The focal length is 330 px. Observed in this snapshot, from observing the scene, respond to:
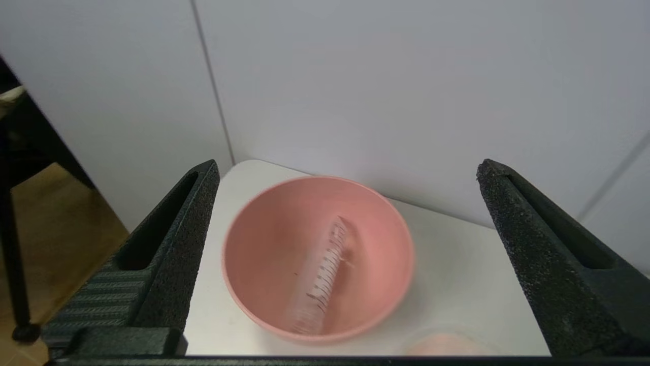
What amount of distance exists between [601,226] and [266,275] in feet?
1.06

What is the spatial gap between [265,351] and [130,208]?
60.9 cm

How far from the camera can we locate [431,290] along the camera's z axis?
1.027 ft

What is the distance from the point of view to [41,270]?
1177mm

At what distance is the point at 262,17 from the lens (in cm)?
30.1

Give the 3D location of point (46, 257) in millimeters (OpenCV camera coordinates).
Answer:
(-1032, 290, 1215)

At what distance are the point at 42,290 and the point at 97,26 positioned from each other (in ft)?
3.81

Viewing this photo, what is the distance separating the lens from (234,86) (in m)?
0.37

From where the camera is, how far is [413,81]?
0.29m

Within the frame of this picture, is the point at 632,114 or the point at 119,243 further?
the point at 119,243

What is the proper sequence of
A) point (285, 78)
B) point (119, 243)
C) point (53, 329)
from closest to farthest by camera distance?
point (53, 329) < point (285, 78) < point (119, 243)

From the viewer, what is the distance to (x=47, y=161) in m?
0.94

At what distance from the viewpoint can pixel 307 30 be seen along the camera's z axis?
29.4 centimetres

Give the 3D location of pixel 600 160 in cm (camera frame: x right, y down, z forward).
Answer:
(23.4, -1.6, 27.2)

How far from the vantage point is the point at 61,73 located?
483 mm

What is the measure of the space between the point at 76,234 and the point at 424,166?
57.20 inches
